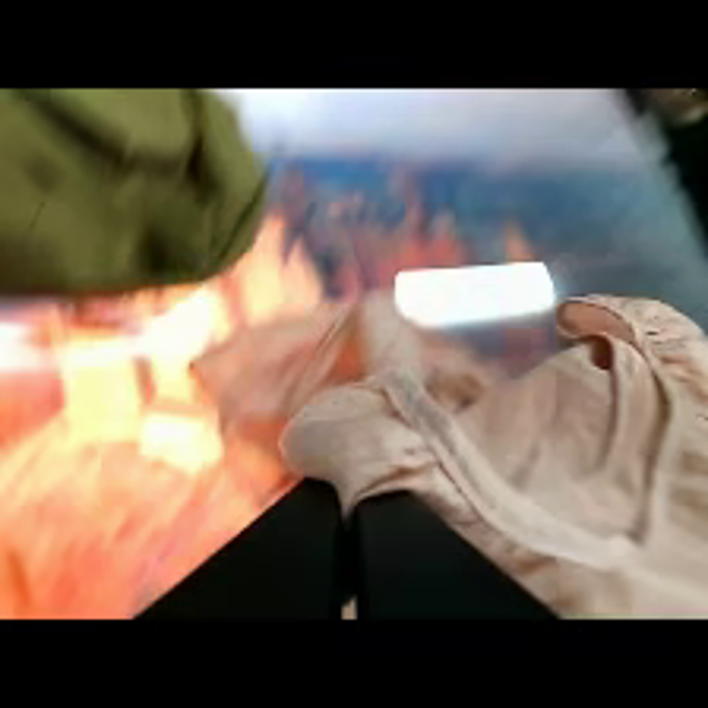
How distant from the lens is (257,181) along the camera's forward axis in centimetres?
60.4

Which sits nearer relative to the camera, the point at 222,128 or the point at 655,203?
the point at 222,128

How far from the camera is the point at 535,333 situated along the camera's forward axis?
762 millimetres

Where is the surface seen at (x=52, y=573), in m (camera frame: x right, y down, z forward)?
(-0.163, 0.122, 0.445)

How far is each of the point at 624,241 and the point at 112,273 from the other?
2.115ft

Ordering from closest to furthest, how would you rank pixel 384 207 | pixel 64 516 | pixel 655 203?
pixel 64 516 → pixel 384 207 → pixel 655 203

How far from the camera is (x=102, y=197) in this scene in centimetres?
50.8

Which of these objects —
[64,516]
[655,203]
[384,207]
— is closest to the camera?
[64,516]

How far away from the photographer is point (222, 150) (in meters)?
0.575

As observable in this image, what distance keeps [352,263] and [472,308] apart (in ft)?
0.453

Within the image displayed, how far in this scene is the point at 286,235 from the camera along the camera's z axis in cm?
62.2

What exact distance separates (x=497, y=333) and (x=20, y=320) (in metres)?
0.436

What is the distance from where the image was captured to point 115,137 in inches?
19.77

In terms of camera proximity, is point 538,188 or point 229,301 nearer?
point 229,301

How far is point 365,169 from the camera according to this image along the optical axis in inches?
27.42

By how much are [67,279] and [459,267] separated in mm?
385

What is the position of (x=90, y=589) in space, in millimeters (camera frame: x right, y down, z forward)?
(-144, 134, 455)

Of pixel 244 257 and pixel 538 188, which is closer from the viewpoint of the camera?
pixel 244 257

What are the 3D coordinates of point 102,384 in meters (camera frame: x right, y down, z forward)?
(-0.149, 0.012, 0.497)

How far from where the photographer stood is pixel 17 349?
1.553 feet

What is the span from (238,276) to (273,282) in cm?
3.0

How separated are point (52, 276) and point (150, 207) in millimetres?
88

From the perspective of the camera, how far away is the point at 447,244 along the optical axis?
2.391ft
